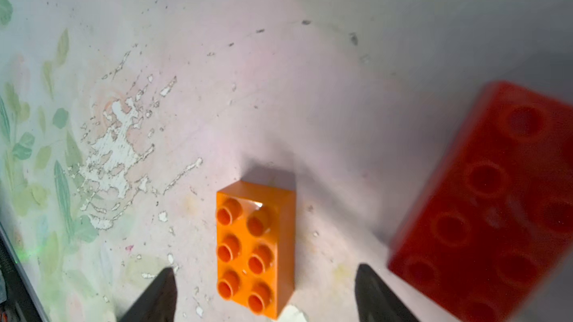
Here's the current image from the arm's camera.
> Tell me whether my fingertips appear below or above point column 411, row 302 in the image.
Above.
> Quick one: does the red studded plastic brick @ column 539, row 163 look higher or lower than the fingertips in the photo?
Higher.
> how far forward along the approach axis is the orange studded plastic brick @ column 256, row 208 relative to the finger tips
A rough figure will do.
Approximately 1 in.
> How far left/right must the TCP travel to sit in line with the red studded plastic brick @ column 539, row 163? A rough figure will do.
Right: 3 in.
